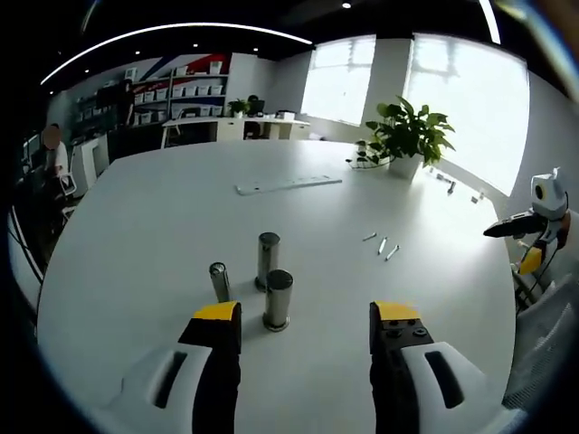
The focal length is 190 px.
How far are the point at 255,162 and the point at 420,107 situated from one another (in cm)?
254.5

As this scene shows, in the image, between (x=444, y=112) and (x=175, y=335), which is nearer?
(x=175, y=335)

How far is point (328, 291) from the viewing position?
8.09 inches

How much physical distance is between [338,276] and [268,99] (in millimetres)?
5798

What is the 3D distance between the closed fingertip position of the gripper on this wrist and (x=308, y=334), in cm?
6.3

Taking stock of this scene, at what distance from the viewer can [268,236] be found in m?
0.170

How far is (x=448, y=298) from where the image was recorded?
8.05 inches

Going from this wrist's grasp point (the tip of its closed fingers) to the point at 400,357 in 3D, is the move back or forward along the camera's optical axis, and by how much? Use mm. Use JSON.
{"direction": "back", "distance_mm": 62}

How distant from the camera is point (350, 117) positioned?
9.550 ft

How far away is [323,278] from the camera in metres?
0.221

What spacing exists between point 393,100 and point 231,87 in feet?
13.387

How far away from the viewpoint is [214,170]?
46.9 centimetres

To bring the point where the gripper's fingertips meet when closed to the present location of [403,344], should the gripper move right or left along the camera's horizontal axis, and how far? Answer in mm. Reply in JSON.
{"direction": "right", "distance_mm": 40}

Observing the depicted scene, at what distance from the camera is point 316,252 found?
10.22 inches

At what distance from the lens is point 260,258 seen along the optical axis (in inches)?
6.83

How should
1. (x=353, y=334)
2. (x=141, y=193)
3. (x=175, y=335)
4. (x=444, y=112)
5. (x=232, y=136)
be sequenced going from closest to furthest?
(x=175, y=335), (x=353, y=334), (x=141, y=193), (x=444, y=112), (x=232, y=136)

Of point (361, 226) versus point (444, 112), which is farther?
point (444, 112)

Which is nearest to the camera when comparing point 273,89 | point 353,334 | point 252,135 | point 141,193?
point 353,334

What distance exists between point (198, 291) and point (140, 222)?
0.616 feet

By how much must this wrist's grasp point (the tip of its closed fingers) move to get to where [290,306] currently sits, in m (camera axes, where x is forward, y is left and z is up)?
(0.066, 0.015, -0.029)

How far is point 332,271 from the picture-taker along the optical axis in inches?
9.17

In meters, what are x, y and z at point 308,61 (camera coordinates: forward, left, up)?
(3.278, -0.144, 3.670)

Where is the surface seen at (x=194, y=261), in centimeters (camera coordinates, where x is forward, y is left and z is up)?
(20.5, 13.1, -5.0)

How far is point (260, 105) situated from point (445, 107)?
3166 millimetres

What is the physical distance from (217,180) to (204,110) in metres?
4.941

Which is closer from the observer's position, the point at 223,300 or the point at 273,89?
the point at 223,300

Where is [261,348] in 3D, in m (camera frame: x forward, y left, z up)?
(0.138, 0.035, -0.111)
